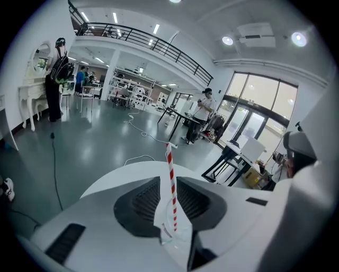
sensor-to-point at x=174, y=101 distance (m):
6.1
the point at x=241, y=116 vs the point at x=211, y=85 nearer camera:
point at x=241, y=116
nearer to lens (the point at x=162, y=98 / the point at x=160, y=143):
point at x=160, y=143
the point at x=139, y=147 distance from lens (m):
1.3
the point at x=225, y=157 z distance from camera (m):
1.1
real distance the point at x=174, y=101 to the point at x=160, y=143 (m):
5.3
